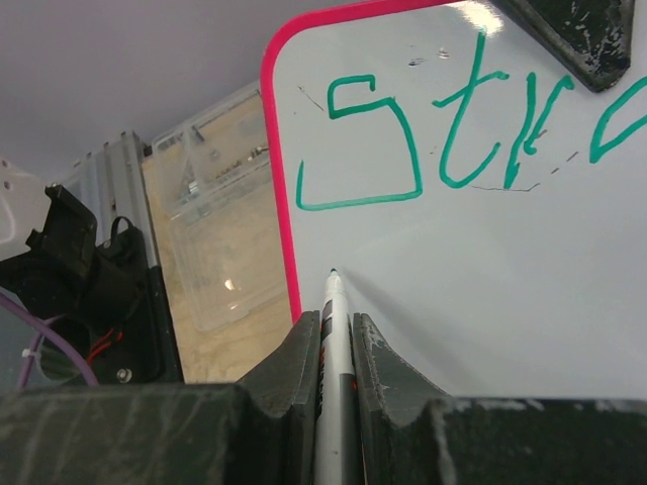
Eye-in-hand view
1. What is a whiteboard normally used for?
It is used for writing or drawing things that can be wiped off later.
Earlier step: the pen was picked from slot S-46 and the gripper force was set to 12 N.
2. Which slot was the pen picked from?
Slot S-46
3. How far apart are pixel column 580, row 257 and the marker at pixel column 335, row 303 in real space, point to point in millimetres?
93
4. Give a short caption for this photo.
Robot gripper writing on a whiteboard
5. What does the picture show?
A black gripper holds a marker against a pink-edged whiteboard with green handwriting on it, with a clear plastic box and some equipment to the left.
